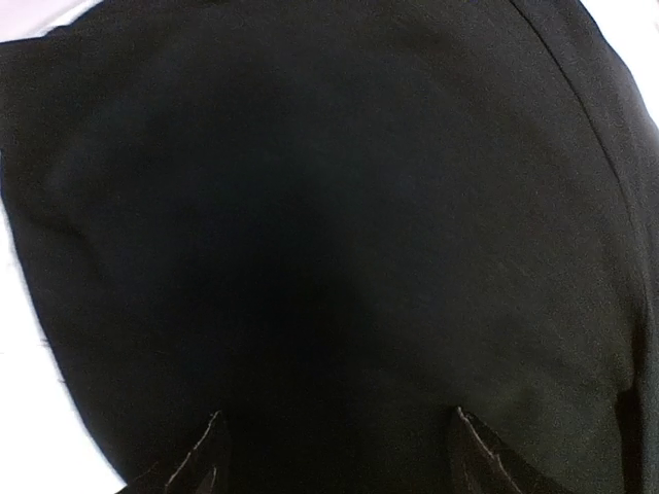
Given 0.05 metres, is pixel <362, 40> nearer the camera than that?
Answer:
no
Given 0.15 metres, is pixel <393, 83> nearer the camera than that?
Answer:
yes
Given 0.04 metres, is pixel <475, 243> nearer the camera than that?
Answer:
no
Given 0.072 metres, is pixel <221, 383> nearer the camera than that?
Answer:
no
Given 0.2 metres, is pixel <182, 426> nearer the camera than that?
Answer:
yes
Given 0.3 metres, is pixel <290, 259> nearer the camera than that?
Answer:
yes
